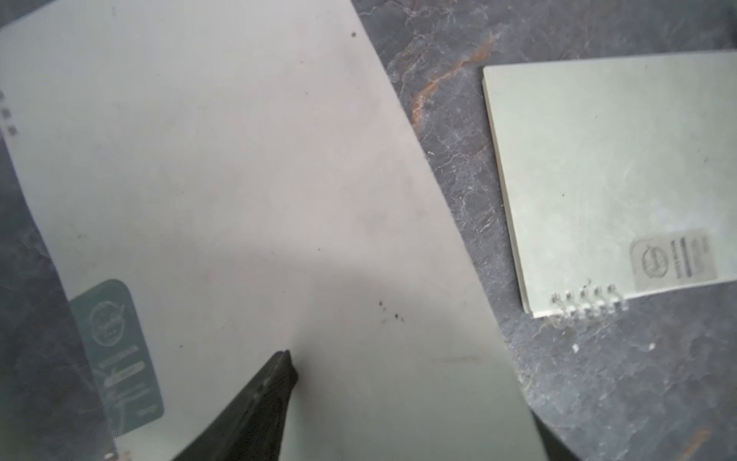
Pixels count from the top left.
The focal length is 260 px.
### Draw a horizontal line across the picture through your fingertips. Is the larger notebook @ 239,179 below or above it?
above

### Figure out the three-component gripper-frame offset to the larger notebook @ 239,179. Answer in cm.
left: 5.8 cm, up: 5.4 cm and forward: 4.6 cm

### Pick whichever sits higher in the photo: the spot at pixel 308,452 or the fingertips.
the fingertips

